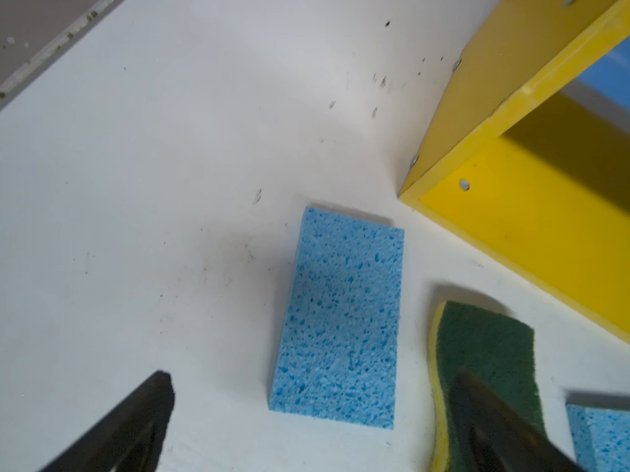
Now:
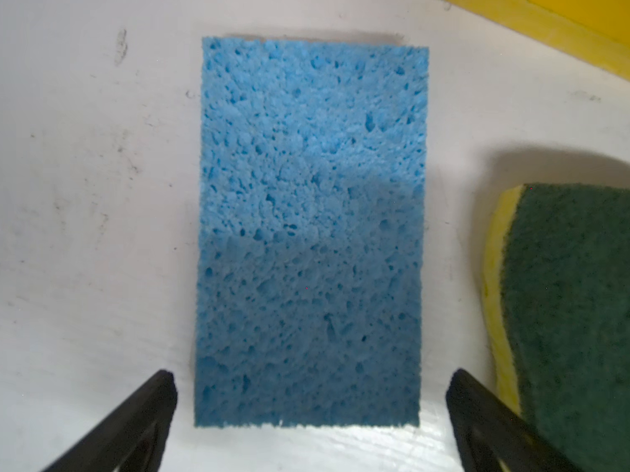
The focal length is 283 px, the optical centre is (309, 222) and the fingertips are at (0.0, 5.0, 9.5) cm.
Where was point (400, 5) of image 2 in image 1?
[391, 205]
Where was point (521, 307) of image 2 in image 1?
[445, 362]
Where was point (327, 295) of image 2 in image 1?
[350, 342]
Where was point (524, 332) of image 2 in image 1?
[446, 376]
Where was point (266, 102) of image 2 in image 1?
[330, 239]
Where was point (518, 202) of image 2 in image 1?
[443, 309]
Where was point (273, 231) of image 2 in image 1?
[327, 302]
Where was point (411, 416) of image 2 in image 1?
[389, 422]
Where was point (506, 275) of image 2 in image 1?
[438, 345]
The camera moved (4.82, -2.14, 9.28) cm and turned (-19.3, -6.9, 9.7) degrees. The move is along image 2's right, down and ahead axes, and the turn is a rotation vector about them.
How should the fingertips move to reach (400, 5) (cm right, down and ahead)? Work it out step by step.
In image 1: (391, 205)
Lens distortion: small, but non-square pixels can throw off triangulation
Depth ≈ 10.8 cm
Right of the camera ≈ 3.5 cm
Down from the camera ≈ -7.8 cm
Offset = (right, down, depth) - fingertips = (3.5, -7.8, 10.8) - (0.0, 5.0, 9.5) = (3.5, -12.8, 1.3) cm
Between the fingers? no
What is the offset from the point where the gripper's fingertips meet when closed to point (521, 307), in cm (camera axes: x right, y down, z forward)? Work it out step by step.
In image 1: (445, 362)
Lens distortion: small, but non-square pixels can throw off triangulation
Depth ≈ 9.4 cm
Right of the camera = (x - centre x) · depth / focal length = (521 - 309) · 9.4 / 283 = 7.0 cm
Down from the camera = (y - centre y) · depth / focal length = (307 - 222) · 9.4 / 283 = 2.8 cm
Offset = (right, down, depth) - fingertips = (7.0, 2.8, 9.4) - (0.0, 5.0, 9.5) = (7.0, -2.2, -0.1) cm
Between the fingers? no
